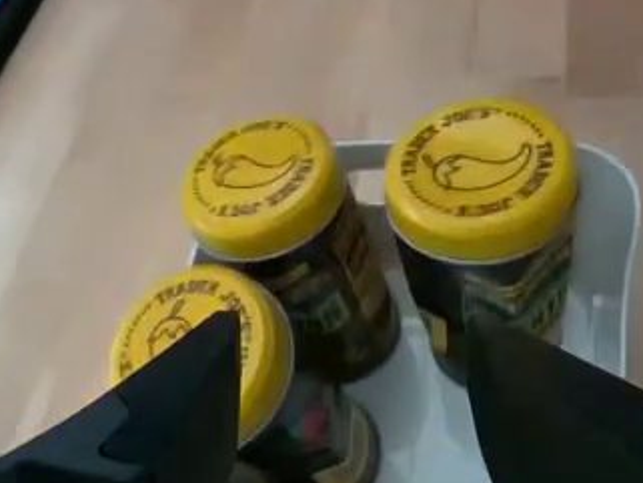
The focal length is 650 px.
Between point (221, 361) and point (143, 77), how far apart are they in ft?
1.18

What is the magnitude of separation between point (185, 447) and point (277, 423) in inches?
3.92

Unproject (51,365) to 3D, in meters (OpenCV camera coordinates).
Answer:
(-0.134, 0.061, 0.311)

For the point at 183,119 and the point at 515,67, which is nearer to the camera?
the point at 515,67

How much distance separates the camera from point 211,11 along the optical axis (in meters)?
0.42

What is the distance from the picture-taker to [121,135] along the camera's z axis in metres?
0.39

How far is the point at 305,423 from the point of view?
0.18 metres

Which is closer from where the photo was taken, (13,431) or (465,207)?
(465,207)

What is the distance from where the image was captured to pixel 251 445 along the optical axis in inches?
6.63

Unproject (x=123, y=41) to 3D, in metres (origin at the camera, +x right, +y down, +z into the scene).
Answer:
(-0.137, -0.138, 0.435)

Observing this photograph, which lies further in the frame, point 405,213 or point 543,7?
point 543,7

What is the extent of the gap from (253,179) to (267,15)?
25.5 cm

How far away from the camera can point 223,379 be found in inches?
3.41

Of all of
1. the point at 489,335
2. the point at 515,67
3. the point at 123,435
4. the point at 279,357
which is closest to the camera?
the point at 123,435

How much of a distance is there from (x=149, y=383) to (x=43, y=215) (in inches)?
12.86

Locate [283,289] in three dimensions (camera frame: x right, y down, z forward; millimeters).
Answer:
(-12, 15, 199)

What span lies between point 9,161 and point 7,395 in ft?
0.54

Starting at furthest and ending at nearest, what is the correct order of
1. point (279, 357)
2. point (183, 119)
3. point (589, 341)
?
point (183, 119) → point (589, 341) → point (279, 357)

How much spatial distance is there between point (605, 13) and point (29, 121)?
351 mm

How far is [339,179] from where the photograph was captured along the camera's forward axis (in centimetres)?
18.8

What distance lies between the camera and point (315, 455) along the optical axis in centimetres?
19.3

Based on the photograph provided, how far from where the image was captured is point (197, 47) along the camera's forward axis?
409 millimetres

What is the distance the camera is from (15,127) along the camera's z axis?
419 mm
